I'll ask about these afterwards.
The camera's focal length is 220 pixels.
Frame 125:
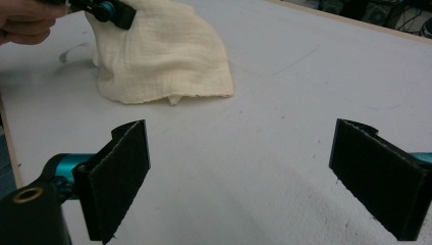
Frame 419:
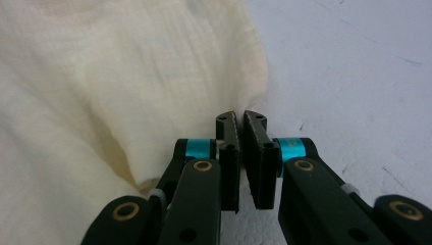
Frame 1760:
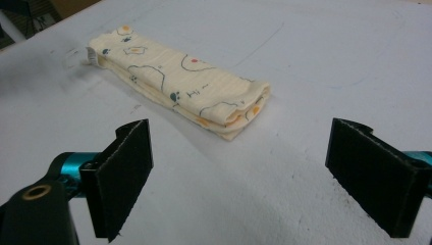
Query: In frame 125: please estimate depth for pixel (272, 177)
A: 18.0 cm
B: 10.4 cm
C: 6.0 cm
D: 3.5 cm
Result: A
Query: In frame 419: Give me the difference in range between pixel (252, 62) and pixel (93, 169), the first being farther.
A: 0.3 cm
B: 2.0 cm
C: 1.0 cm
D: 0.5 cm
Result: B
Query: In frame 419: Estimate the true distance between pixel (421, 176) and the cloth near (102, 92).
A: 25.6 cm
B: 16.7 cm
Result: B
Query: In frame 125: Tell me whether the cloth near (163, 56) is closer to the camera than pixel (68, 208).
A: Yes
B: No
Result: B
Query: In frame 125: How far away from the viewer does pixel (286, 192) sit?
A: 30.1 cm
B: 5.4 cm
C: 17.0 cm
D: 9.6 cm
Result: C
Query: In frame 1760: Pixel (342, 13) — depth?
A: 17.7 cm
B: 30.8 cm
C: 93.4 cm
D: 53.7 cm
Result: B
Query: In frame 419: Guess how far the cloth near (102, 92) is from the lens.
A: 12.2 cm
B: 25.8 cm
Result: A
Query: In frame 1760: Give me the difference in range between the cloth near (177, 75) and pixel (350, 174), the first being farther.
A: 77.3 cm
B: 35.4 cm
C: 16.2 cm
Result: C
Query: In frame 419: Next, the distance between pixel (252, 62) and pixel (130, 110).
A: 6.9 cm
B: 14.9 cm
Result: A
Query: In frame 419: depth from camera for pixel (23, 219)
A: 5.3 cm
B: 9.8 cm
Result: B
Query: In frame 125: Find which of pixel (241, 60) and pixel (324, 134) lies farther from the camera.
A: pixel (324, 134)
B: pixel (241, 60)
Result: B
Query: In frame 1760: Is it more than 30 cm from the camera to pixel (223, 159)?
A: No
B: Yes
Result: A
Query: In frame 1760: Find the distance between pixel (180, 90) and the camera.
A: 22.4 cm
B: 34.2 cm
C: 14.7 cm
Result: A
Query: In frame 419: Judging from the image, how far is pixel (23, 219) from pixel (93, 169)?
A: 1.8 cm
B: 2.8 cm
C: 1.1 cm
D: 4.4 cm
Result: D
